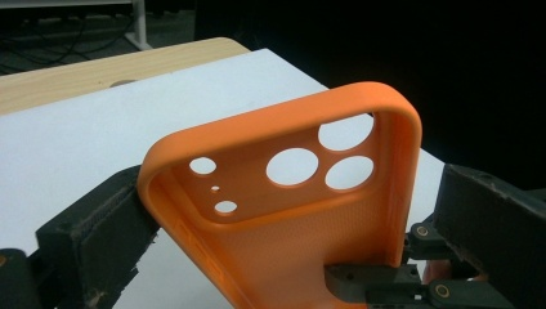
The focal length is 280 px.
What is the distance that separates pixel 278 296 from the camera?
0.14m

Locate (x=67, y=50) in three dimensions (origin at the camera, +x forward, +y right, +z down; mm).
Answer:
(1448, -1074, -543)

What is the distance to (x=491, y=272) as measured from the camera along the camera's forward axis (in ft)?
0.23

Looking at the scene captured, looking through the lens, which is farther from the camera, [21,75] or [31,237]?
[21,75]

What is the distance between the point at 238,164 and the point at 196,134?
0.68 inches

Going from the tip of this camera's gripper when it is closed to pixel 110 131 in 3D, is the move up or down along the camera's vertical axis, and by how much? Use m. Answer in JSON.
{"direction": "up", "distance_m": 0.030}

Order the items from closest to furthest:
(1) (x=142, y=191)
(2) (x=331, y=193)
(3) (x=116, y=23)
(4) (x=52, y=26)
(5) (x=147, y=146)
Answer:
(1) (x=142, y=191), (2) (x=331, y=193), (5) (x=147, y=146), (4) (x=52, y=26), (3) (x=116, y=23)

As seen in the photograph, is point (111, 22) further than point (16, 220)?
Yes

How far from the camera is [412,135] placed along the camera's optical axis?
7.8cm

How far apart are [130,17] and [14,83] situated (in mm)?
1862

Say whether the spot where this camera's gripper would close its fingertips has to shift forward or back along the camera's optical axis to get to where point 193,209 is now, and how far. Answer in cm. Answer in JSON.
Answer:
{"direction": "back", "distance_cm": 1.8}

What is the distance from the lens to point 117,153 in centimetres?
26.0

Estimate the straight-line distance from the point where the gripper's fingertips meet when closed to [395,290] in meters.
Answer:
0.07

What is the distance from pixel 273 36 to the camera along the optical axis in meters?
1.39

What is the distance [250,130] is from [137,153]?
23.0 cm

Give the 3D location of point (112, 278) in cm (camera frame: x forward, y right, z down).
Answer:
(6.4, -3.7, 2.9)

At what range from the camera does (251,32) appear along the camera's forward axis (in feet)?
4.87

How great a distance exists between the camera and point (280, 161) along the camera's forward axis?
0.31m

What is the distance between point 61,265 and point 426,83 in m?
0.95

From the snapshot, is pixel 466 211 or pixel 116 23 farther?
pixel 116 23

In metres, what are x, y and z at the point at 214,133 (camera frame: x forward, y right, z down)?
(0.074, -0.015, -0.006)

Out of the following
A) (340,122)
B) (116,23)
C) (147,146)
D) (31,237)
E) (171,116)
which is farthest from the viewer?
(116,23)

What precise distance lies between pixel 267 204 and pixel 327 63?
114.6cm

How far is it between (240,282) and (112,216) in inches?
3.08

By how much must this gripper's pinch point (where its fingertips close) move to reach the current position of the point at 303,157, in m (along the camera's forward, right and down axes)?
(0.208, 0.025, -0.004)

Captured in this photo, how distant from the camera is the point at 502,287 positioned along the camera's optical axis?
68mm

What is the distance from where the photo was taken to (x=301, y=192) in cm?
9.7
